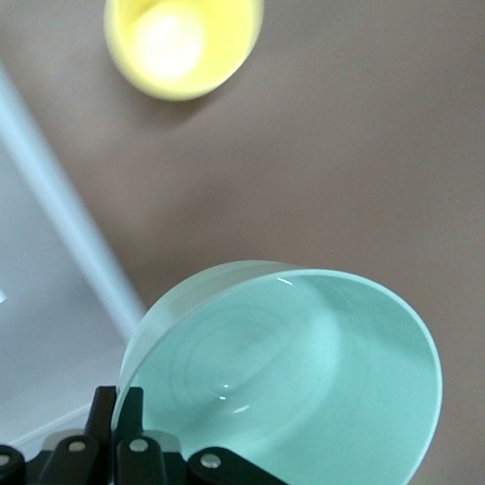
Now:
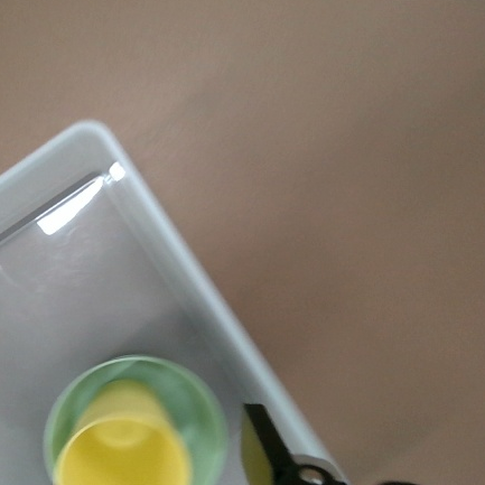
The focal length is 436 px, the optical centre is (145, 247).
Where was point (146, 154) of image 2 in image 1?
[17, 31]
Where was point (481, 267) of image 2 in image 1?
[353, 199]
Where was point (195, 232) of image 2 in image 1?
[67, 128]
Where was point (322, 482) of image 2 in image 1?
on the gripper
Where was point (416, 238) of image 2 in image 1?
[296, 162]
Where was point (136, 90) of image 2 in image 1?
out of view
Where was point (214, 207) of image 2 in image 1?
[89, 103]
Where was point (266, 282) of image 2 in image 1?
[137, 189]
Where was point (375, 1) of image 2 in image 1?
out of view
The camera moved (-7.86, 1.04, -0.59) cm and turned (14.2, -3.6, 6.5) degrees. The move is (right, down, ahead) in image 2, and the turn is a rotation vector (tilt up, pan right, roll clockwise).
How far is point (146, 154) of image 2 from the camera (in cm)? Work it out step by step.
In image 1: (17, 31)
Lens distortion: small
With the camera's turn undone = (17, 31) rotated by (-14.2, 3.6, -6.5) degrees = (40, 168)
Parallax in x = 40 - 146 = -106 px
Pixels from centre = 40 - 145 = -105 px
Depth = (focal length × move right - pixels from centre × move ahead) / parallax = (436 × (-7.86) - (-105) × (-0.59)) / (-106) = (-3426.96 - 61.95) / (-106) = -3488.91 / (-106) = 32.9 cm
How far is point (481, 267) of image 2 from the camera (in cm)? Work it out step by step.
In image 1: (353, 199)
Lens distortion: small
With the camera's turn undone = (353, 199) rotated by (-14.2, 3.6, -6.5) degrees = (386, 282)
Parallax in x = 386 - 481 = -95 px
Pixels from centre = 386 - 145 = 241 px
Depth = (focal length × move right - pixels from centre × move ahead) / parallax = (436 × (-7.86) - 241 × (-0.59)) / (-95) = (-3426.96 - (-142.19)) / (-95) = -3284.77 / (-95) = 34.6 cm
